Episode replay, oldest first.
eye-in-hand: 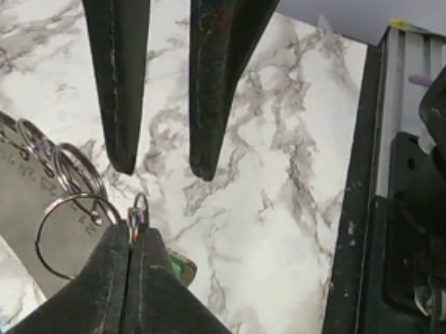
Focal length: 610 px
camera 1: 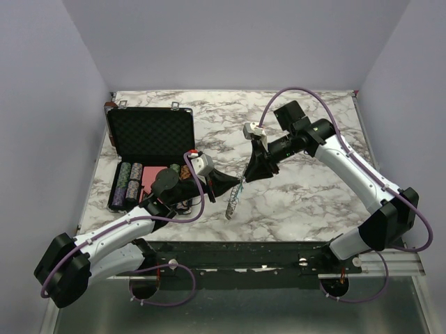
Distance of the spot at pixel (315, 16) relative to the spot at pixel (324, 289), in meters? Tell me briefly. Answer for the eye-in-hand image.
About 0.414 m.

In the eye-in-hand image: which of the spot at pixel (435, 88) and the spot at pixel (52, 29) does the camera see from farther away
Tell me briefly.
The spot at pixel (52, 29), by depth.

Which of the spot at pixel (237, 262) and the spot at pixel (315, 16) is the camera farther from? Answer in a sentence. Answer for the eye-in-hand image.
The more distant is the spot at pixel (315, 16).

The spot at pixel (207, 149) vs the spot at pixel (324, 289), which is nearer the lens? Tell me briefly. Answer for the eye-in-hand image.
Closer: the spot at pixel (207, 149)

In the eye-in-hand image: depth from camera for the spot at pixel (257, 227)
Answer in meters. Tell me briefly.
0.472 m or so.

